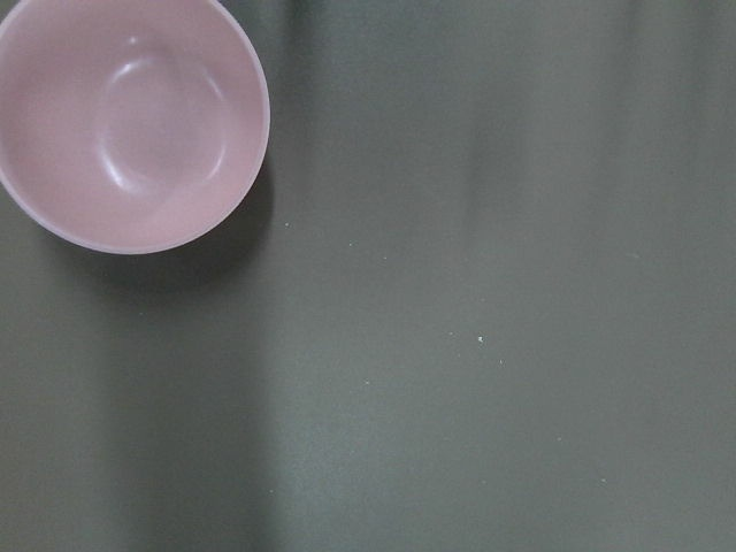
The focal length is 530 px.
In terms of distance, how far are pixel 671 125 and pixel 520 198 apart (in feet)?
0.34

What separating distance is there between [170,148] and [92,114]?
4.4 centimetres

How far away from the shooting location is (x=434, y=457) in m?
0.33

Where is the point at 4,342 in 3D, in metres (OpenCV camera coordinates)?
(-0.213, 0.040, 0.308)

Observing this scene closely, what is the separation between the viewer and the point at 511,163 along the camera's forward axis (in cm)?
31.9

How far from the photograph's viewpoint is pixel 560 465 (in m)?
0.34

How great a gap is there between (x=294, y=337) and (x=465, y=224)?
0.12 m

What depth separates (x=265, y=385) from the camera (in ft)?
1.05

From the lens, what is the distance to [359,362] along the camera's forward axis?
32.3 cm

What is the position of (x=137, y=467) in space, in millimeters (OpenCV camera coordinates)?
(-139, 116, 319)

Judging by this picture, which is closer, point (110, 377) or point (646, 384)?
point (110, 377)

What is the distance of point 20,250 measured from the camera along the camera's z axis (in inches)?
12.05

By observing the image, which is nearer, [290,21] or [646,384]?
[290,21]

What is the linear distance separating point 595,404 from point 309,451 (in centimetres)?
18.1

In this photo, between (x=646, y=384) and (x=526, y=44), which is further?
(x=646, y=384)

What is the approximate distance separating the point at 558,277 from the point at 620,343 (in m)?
0.06

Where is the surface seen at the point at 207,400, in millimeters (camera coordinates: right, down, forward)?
(-97, 76, 318)

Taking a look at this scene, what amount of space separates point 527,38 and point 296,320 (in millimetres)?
216

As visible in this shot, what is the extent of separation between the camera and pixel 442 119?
0.32 m

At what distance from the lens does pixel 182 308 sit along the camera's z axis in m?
0.31

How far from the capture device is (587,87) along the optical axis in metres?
0.32
